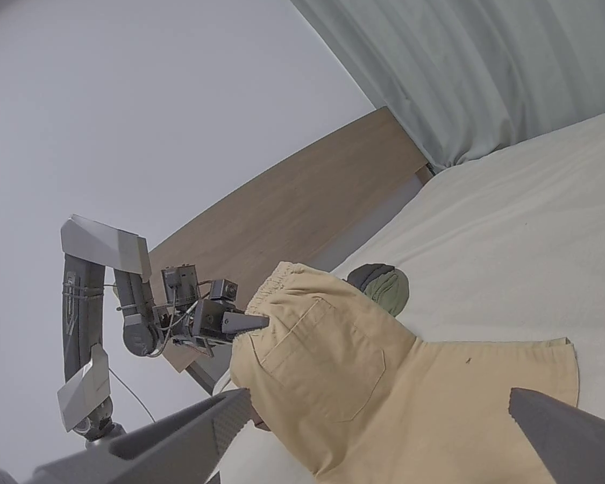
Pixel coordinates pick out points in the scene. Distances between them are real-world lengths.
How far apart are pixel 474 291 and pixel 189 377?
3.214ft

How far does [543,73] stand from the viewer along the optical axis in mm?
679

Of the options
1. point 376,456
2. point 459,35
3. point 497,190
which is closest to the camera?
point 376,456

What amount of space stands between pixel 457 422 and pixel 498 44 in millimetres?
1264

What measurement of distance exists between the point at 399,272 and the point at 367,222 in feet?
2.130

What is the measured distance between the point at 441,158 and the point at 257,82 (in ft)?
3.269

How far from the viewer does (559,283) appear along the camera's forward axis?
26.1 centimetres

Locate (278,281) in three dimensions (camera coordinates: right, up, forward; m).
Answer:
(-0.034, -0.054, 0.393)

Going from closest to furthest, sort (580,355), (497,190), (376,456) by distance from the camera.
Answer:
(580,355) < (376,456) < (497,190)

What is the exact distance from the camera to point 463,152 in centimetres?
118.0

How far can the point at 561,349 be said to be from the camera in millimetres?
182

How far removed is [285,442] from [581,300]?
399 mm

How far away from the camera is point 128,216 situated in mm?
1012

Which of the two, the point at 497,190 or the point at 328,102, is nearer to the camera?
the point at 497,190

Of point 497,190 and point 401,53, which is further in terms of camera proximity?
point 401,53

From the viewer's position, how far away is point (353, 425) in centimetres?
31.7

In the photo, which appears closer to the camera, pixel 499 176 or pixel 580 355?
pixel 580 355

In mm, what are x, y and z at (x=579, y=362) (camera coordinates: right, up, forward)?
(259, -119, 166)

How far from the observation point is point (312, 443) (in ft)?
0.991

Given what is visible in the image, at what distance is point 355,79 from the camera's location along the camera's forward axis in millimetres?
1402

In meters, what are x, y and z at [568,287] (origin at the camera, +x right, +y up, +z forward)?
(0.329, -0.057, 0.243)

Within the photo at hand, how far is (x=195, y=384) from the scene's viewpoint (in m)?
0.947

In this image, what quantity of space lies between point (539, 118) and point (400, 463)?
1236 mm
